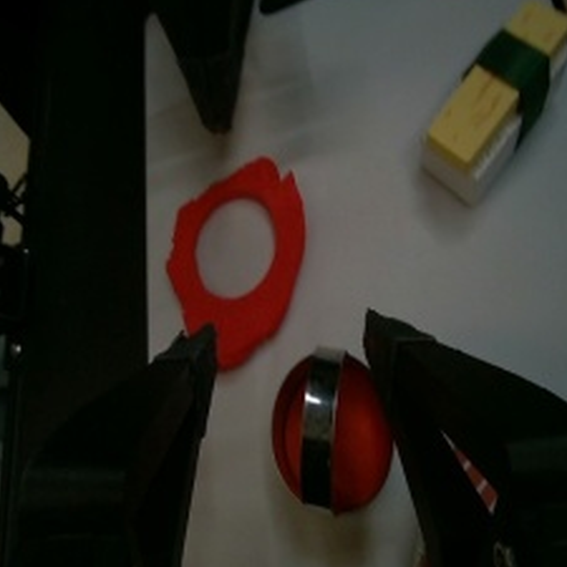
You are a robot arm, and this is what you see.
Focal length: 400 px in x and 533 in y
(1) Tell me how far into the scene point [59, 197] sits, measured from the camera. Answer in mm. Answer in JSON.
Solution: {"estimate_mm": 301}
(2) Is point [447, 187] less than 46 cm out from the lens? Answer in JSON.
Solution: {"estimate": true}
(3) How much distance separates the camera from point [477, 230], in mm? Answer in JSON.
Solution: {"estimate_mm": 218}
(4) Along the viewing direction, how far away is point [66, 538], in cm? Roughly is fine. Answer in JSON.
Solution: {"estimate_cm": 7}
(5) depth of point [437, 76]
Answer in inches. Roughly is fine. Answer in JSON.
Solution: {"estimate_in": 10}
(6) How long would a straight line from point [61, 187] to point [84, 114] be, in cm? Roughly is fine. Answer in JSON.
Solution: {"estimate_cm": 5}
